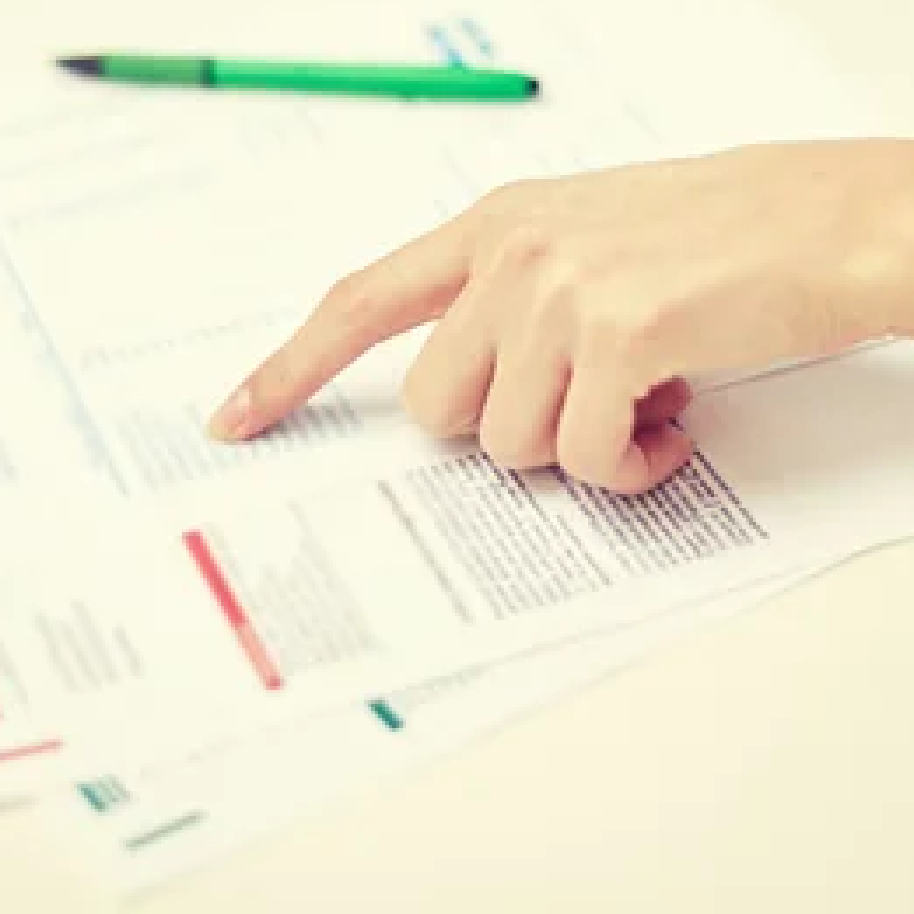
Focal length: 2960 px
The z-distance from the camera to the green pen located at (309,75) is 834 mm.
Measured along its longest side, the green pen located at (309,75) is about 135 mm.
